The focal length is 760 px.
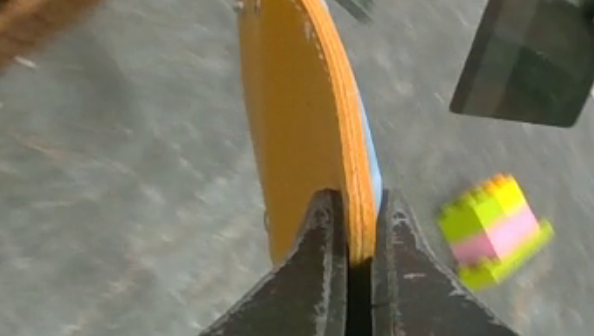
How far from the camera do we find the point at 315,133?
13.6 cm

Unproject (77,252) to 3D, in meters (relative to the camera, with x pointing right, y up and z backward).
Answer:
(-0.090, -0.035, -0.330)

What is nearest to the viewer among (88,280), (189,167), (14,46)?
(14,46)

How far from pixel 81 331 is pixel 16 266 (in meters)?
0.036

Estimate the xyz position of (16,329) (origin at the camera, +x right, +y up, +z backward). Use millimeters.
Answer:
(-105, -61, -303)

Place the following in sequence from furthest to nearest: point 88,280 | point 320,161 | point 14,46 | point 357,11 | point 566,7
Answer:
point 357,11 → point 88,280 → point 14,46 → point 566,7 → point 320,161

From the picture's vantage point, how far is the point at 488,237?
475mm

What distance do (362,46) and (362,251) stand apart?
0.418m

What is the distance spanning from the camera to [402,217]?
4.90 inches

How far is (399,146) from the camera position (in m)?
0.503

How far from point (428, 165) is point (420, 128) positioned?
0.028 meters

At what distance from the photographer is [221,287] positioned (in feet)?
1.211

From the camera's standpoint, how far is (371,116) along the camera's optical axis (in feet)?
1.620

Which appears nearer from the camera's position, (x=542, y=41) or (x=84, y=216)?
(x=542, y=41)

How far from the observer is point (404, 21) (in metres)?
0.565

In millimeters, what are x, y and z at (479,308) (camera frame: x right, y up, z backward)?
(22, -16, -88)

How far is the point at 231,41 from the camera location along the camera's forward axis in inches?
17.13

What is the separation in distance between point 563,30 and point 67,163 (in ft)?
0.708

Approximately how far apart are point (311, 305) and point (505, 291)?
0.458m

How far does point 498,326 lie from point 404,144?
429mm

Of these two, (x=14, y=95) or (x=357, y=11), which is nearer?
(x=14, y=95)

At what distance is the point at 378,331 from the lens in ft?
0.272

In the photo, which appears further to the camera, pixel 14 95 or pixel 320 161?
pixel 14 95
